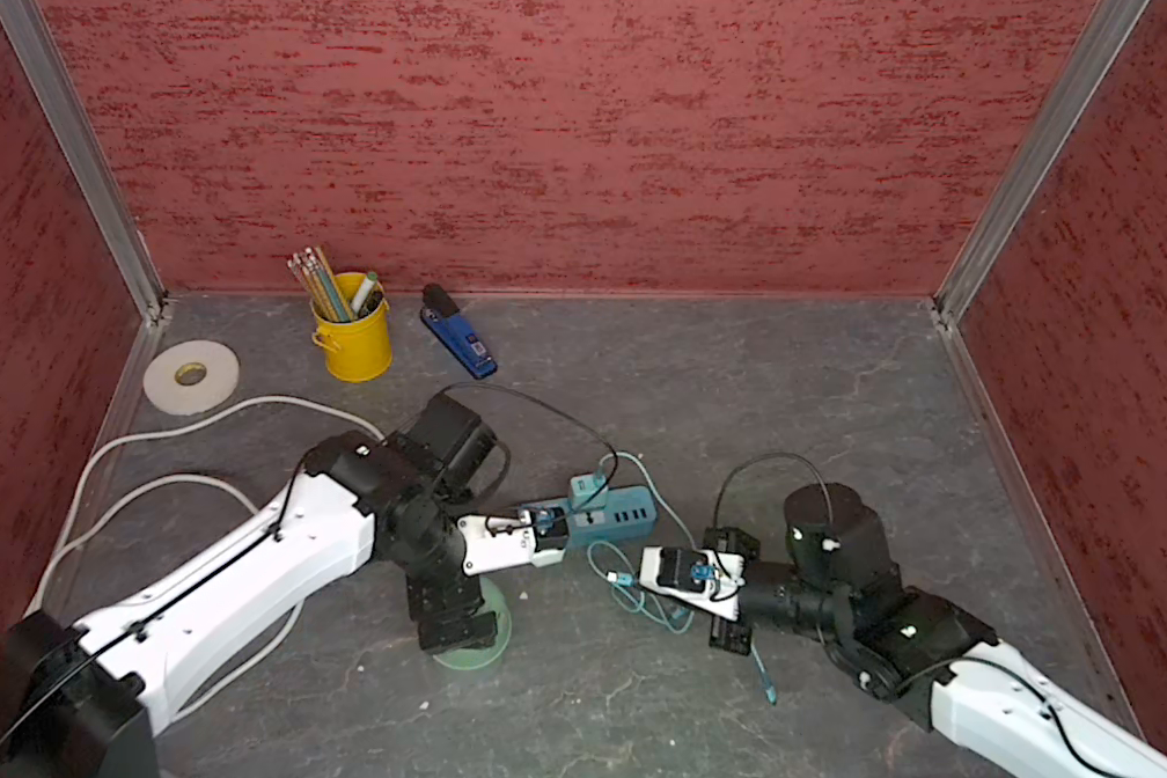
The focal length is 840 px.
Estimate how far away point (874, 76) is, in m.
0.99
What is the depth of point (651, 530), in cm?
98.4
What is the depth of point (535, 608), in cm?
93.4
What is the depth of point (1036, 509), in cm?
107.5
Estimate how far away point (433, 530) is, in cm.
66.9
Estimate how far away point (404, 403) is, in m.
1.11
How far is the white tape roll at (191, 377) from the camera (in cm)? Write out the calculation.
Edge pixels: (142, 377), (240, 377)
Physical size: about 13.1 cm
Size in pixels = 240 - 142 = 98 px
Distance = focal length * physical size / size in pixels = 840 * 13.1 / 98 = 112.3 cm
